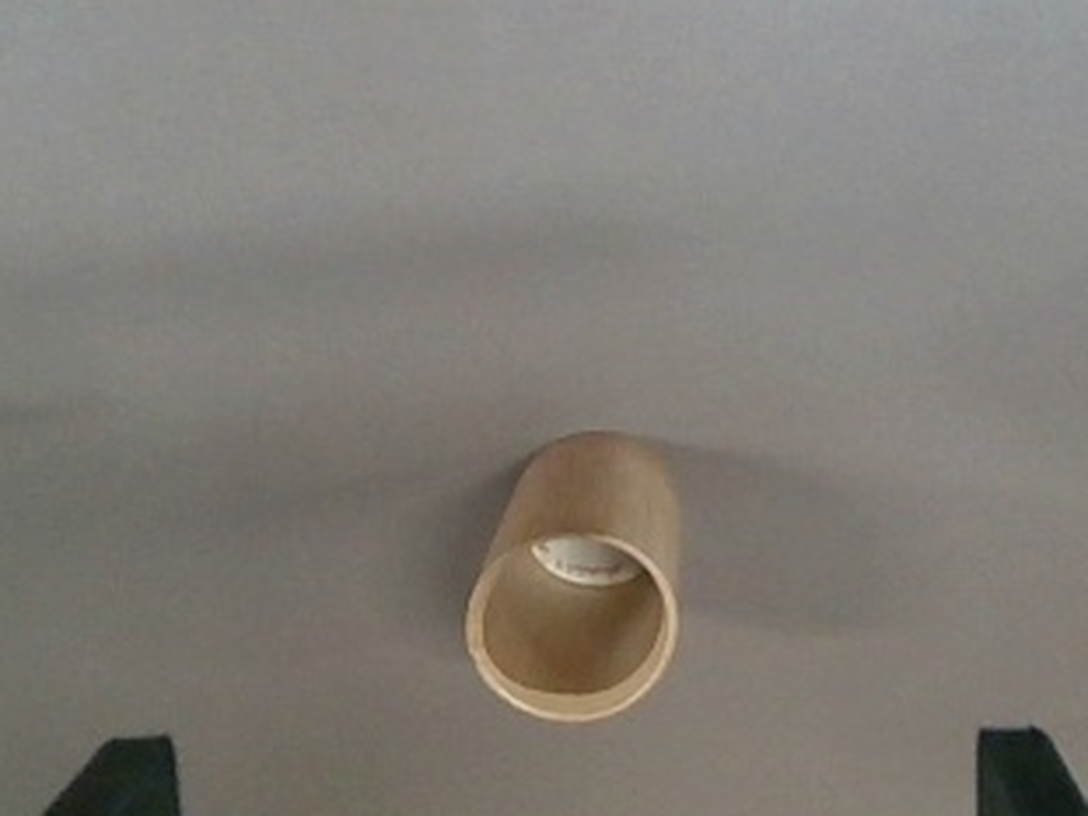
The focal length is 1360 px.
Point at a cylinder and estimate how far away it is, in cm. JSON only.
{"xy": [575, 600], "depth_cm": 60.4}
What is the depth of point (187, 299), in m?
0.64
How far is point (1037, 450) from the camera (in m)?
0.64
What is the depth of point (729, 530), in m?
0.65
